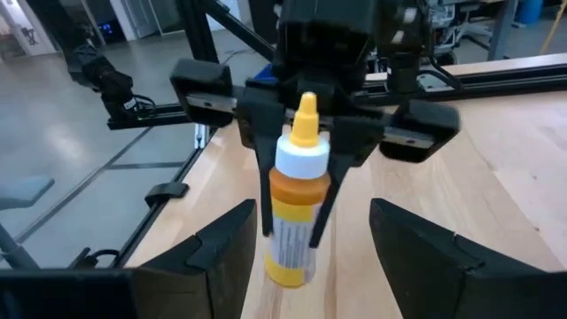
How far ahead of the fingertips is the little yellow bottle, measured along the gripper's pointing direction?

43 mm

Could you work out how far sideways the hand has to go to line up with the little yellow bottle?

3 mm to the left

